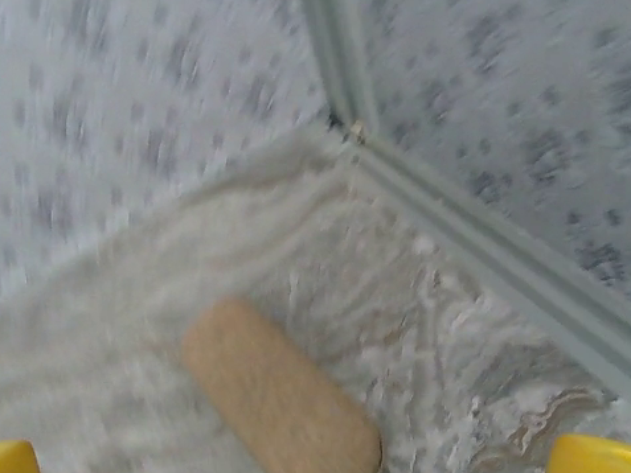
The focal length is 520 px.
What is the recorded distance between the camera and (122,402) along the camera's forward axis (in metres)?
0.342

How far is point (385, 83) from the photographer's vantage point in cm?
50.1

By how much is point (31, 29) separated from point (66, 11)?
3.1 cm

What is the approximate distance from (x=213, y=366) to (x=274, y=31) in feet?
1.095

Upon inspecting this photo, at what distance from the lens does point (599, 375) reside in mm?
279

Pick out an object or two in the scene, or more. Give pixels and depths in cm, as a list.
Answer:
- tan block (281,400): 27.6 cm

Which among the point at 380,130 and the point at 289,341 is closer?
the point at 289,341

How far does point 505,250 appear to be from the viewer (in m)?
0.362

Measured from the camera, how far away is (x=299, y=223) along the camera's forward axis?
0.428 meters

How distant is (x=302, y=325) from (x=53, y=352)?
8.09 inches

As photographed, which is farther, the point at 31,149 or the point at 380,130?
the point at 380,130

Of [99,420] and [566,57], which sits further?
[99,420]

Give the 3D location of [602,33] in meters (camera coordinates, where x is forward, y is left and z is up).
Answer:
(0.274, -0.145, 0.103)

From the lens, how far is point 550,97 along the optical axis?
0.327 meters

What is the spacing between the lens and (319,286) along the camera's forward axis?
373 mm

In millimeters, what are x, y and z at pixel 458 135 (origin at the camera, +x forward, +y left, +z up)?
(439, -117, 83)

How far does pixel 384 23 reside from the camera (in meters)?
0.450

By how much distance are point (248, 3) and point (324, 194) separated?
190 mm
